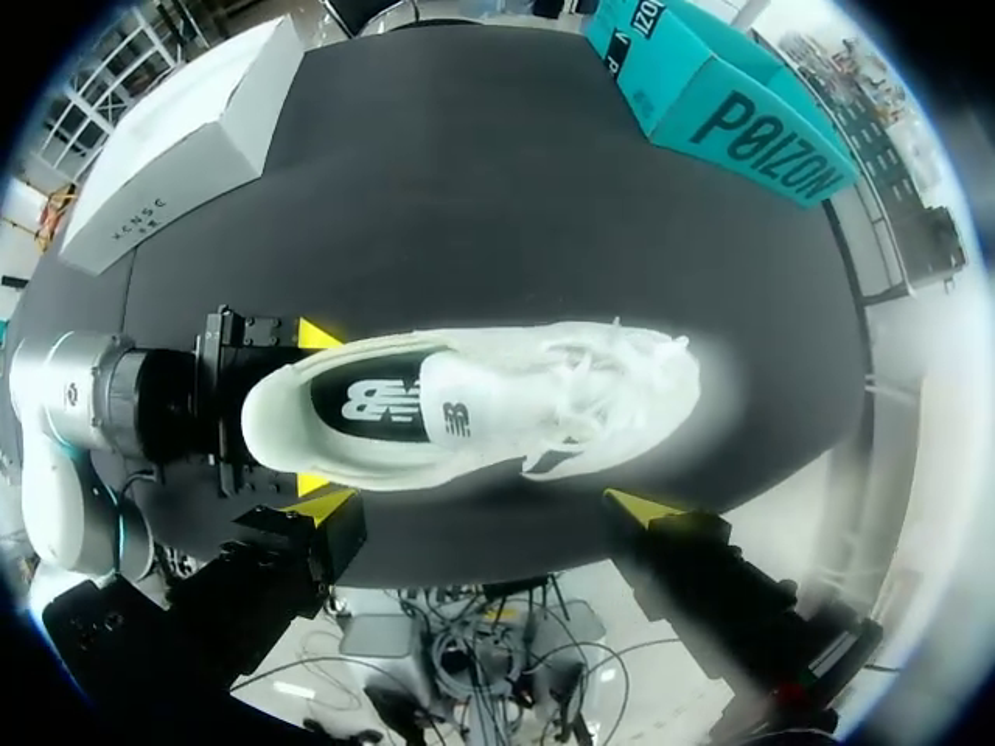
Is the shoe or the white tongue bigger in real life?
shoe
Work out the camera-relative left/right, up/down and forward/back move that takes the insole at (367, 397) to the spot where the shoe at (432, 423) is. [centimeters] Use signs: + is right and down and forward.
[4.5, 1.1, -2.9]
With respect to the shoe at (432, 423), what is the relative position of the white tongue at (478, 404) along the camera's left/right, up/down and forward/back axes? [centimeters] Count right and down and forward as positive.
[2.2, -0.9, 0.0]
